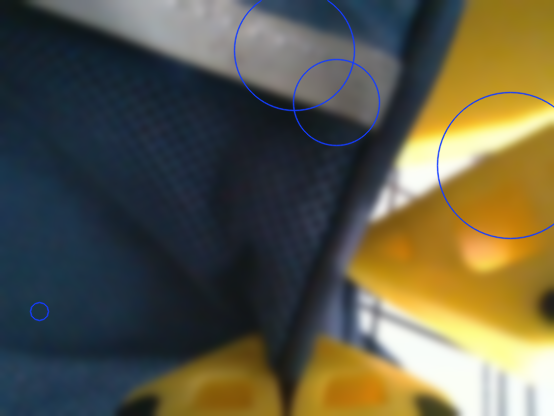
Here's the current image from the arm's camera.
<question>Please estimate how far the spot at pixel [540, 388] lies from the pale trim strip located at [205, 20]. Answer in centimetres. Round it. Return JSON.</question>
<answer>{"result_cm": 36}</answer>
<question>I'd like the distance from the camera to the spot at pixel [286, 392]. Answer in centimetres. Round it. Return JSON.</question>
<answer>{"result_cm": 7}</answer>
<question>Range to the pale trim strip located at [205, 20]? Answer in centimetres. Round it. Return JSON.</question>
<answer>{"result_cm": 6}</answer>
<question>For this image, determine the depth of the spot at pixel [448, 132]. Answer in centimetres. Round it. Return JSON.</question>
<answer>{"result_cm": 9}</answer>
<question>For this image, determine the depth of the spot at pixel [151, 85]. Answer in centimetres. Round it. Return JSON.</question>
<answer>{"result_cm": 7}</answer>
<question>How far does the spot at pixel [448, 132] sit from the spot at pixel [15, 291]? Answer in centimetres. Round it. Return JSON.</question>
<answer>{"result_cm": 11}</answer>
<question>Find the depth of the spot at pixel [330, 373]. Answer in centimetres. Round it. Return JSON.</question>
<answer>{"result_cm": 7}</answer>
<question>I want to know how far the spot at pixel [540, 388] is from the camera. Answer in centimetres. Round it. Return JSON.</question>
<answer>{"result_cm": 30}</answer>
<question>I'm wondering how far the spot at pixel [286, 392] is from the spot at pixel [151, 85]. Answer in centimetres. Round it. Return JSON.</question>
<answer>{"result_cm": 6}</answer>
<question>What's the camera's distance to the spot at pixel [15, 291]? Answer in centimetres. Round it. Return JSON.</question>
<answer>{"result_cm": 9}</answer>
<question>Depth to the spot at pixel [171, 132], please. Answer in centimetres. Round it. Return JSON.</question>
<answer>{"result_cm": 8}</answer>
